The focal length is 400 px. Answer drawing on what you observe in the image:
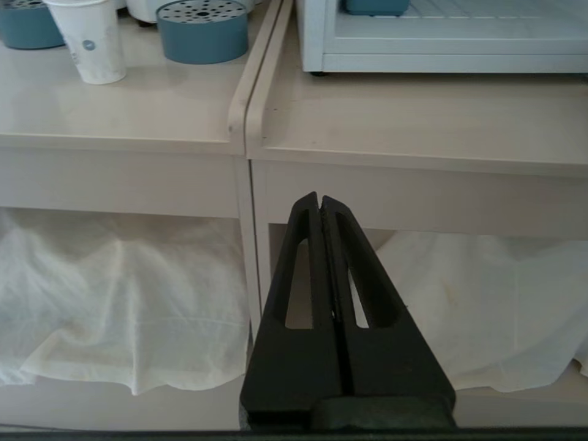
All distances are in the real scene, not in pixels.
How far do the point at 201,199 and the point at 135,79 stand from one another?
7.02 inches

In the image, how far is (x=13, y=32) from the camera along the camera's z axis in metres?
0.540

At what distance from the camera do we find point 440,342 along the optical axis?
691mm

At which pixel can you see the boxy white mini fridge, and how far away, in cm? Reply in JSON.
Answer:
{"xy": [444, 51], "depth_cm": 45.4}

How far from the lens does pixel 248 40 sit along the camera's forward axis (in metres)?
0.540

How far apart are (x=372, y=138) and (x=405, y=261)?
10.93 inches

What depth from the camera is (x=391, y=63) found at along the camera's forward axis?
18.05 inches

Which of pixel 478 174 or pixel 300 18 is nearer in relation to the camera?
pixel 478 174

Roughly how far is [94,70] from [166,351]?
482 millimetres

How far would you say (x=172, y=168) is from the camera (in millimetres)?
403

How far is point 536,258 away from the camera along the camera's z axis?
0.595 meters

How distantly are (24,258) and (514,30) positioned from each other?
0.804m

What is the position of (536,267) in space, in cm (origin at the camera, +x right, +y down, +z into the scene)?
(36.1, 7.0, 60.2)

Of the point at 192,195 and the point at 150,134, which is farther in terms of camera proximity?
the point at 192,195

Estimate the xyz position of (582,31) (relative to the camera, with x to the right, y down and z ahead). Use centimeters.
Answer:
(32.5, -21.3, 46.1)

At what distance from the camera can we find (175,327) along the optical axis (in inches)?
27.89

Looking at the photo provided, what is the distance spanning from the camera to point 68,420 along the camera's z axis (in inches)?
37.02

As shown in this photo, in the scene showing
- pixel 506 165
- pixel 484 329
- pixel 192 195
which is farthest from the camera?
pixel 484 329
